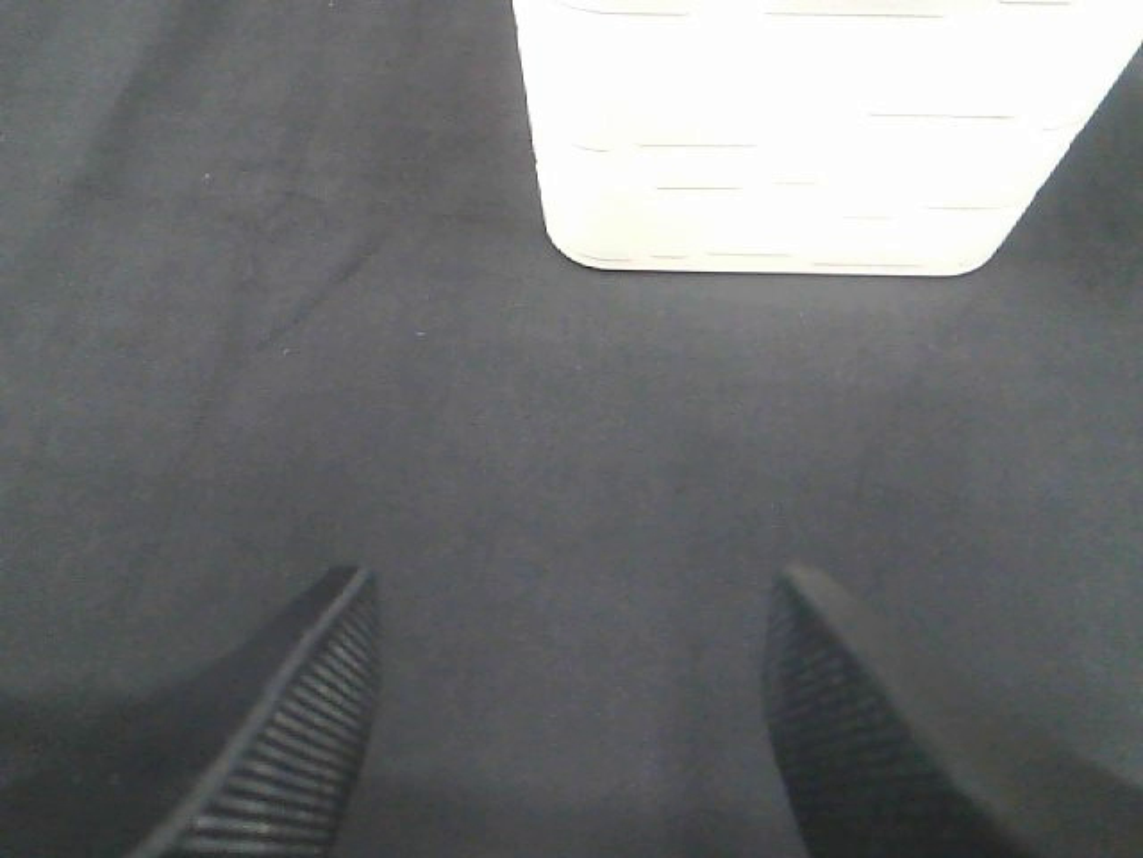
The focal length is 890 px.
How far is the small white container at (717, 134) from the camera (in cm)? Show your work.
Actual span ≈ 20.6 cm
Edge pixels: (533, 137), (1074, 137)
Span in the image = 1074 − 533 = 541 px
Depth = focal length × actual span / span in the image = 890 × 20.6 / 541 = 33.9 cm
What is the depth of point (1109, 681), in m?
0.317
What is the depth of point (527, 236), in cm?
43.4
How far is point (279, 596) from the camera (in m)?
0.336
